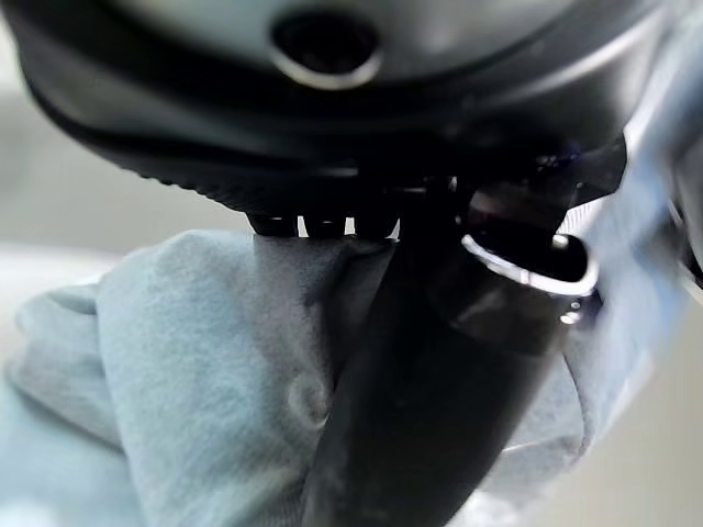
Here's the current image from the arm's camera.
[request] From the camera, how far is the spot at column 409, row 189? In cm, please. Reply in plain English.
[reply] Maybe 7.3 cm.
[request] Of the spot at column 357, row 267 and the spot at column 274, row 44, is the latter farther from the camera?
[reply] no
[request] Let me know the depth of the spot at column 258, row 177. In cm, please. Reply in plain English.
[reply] It's about 6.8 cm away.
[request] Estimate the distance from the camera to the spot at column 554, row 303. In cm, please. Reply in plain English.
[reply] Looks like 6.8 cm.
